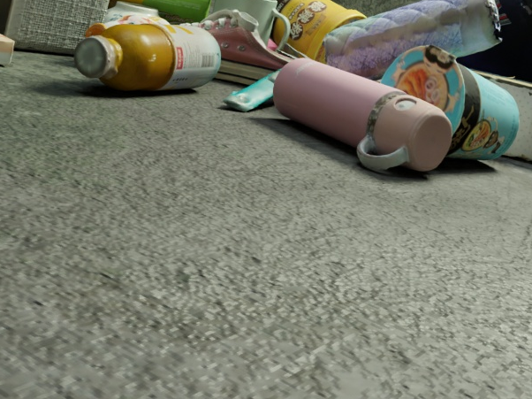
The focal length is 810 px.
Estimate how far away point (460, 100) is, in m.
0.75
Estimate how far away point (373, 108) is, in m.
0.72
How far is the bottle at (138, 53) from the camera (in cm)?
80.9
